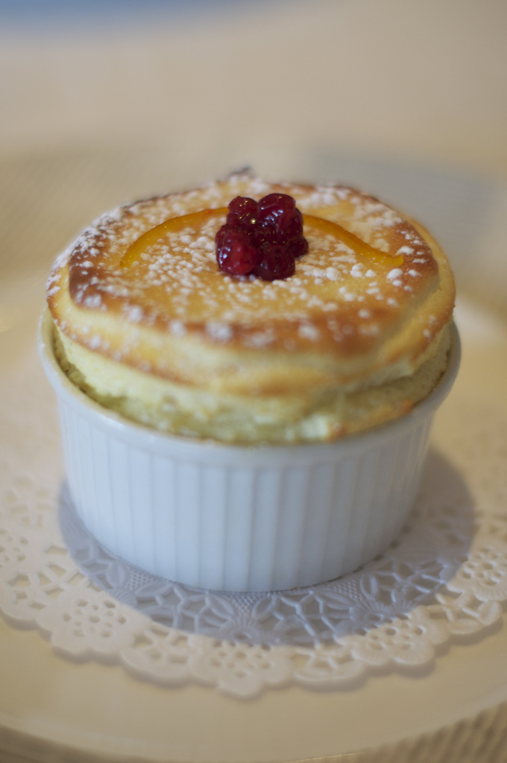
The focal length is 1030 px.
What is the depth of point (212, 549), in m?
0.232
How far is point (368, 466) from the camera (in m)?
0.227
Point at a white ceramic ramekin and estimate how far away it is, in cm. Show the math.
Position in the image: (241, 493)
Edge pixels: (69, 480), (411, 502)
Size in pixels = sqrt((411 - 69)**2 + (502 - 480)**2) = 343 px
True size ~ 7.7 cm
Distance from the camera = focal length * true size / size in pixels = 1030 * 7.7 / 343 = 23.1 cm
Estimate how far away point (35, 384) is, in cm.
29.8
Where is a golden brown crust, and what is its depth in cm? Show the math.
Position in the image: (256, 312)
Edge pixels: (48, 293), (451, 299)
Size in pixels = sqrt((451 - 48)**2 + (299 - 293)**2) = 403 px
True size ~ 8.8 cm
Distance from the camera = focal length * true size / size in pixels = 1030 * 8.8 / 403 = 22.5 cm
